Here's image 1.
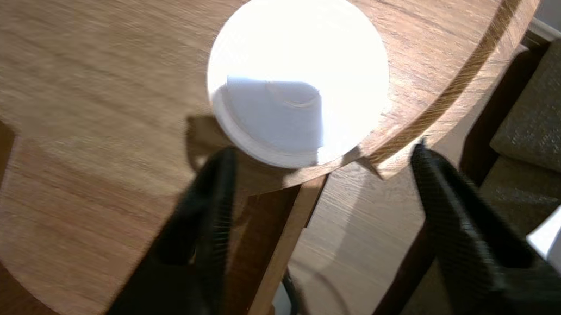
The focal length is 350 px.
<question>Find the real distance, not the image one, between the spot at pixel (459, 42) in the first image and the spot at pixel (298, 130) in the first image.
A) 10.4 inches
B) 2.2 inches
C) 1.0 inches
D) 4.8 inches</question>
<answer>D</answer>
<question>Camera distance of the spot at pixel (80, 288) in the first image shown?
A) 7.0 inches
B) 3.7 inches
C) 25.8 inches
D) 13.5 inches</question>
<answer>D</answer>
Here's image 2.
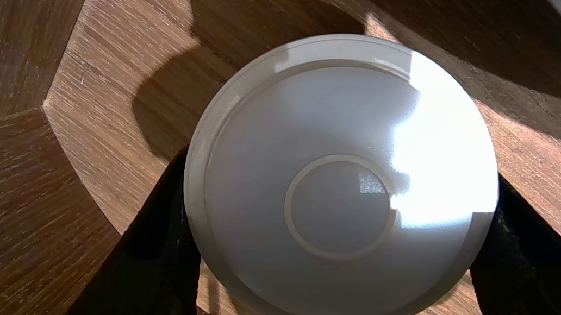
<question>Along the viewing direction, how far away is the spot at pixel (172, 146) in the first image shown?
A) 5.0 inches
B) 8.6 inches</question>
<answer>B</answer>
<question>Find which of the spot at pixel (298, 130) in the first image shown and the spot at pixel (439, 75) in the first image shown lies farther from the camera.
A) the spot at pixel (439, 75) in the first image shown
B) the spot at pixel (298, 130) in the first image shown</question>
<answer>A</answer>
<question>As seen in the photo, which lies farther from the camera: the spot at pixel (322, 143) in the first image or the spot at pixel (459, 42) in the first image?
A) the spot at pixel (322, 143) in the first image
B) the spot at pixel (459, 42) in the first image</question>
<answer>B</answer>
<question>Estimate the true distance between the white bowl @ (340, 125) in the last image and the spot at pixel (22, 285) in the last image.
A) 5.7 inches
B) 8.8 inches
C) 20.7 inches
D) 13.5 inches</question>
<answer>A</answer>
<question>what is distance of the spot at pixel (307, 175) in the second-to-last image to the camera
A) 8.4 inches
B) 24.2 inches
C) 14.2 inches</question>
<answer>A</answer>
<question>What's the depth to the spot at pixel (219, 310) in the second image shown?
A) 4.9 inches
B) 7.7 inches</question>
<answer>B</answer>
